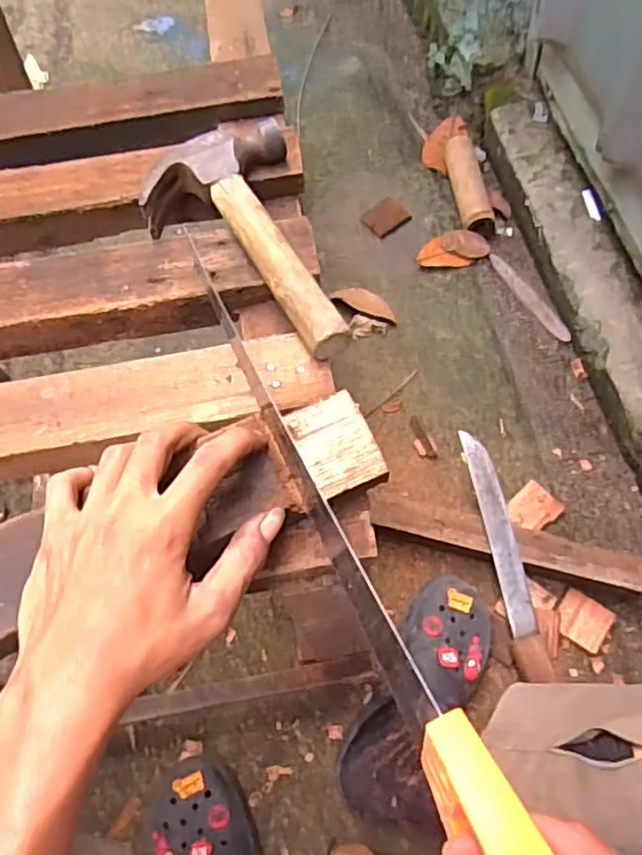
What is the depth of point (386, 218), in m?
1.08
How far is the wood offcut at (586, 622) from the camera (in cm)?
77.6
